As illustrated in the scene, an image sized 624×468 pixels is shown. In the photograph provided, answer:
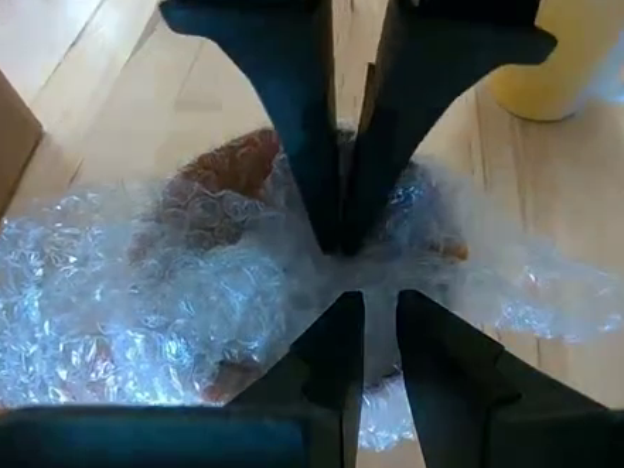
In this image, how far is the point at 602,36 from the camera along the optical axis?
21.2cm

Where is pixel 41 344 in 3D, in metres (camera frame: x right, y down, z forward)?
(-0.068, 0.028, 0.118)

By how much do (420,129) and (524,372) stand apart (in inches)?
2.44

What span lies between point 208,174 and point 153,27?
0.262 m

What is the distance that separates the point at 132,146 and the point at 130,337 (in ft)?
0.634

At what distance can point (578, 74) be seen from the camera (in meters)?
0.235

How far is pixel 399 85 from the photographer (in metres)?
0.101

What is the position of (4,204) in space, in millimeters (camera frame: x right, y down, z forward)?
(-167, -16, 258)

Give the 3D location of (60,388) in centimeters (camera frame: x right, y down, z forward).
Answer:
(-6.3, 3.9, 11.9)

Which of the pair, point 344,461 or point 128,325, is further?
point 128,325

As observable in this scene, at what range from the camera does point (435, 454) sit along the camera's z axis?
79 millimetres

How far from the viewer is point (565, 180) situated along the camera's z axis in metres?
0.251

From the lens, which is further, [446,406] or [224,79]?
[224,79]

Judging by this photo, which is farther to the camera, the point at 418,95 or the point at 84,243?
the point at 84,243

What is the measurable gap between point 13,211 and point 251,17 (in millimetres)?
225

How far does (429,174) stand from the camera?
135mm

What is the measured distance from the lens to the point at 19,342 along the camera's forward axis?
120mm

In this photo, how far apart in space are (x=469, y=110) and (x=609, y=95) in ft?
0.256

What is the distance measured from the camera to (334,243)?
0.439 ft

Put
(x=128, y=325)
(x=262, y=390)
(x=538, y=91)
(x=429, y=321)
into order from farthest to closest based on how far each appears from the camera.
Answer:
(x=538, y=91) > (x=128, y=325) > (x=429, y=321) > (x=262, y=390)

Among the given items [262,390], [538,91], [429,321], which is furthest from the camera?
[538,91]

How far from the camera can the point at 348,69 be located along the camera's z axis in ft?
1.009

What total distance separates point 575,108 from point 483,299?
204 millimetres
